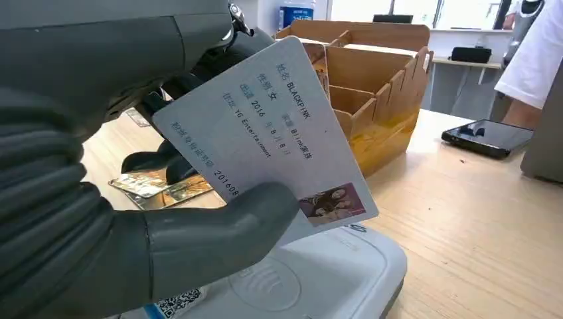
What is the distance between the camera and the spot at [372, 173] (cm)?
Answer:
The depth of the spot at [372, 173] is 29.9 cm.
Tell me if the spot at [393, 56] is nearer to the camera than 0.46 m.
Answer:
yep
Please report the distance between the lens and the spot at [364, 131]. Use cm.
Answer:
The spot at [364, 131] is at a depth of 24.8 cm.
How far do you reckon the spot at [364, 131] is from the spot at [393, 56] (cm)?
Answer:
distance from the spot at [364, 131] to the spot at [393, 56] is roughly 11.5 cm
